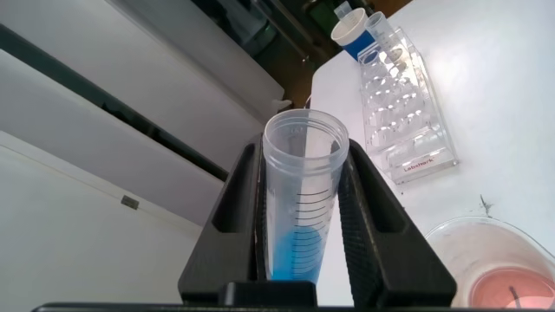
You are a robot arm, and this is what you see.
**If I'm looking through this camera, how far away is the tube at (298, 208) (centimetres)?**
Somewhere near 11.0 centimetres.

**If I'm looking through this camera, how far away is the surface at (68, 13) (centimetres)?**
Somewhere near 121.6 centimetres.

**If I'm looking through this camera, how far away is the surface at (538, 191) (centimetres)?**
Somewhere near 26.0 centimetres.

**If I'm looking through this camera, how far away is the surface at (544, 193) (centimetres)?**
Somewhere near 25.6 centimetres.

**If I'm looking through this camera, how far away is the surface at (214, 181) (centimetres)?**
Somewhere near 108.7 centimetres.

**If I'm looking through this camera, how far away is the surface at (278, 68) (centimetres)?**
Somewhere near 307.9 centimetres.

